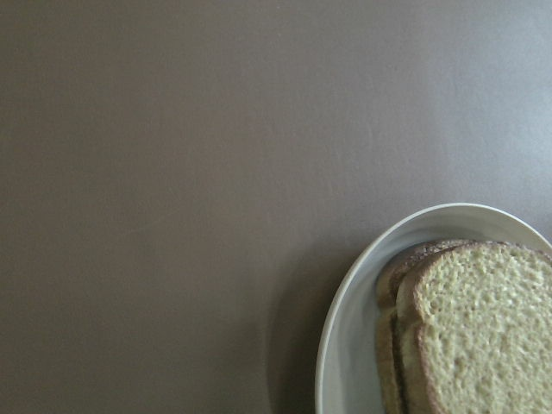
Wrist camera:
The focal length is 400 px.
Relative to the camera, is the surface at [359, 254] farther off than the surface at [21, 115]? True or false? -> True
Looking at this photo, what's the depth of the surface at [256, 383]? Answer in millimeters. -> 207 millimeters
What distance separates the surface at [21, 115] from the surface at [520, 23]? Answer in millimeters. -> 362 millimeters
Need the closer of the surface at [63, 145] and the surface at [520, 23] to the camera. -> The surface at [63, 145]
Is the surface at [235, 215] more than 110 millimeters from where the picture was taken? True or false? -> True
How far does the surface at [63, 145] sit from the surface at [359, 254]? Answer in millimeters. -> 169 millimeters
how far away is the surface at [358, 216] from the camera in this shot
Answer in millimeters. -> 243 millimeters
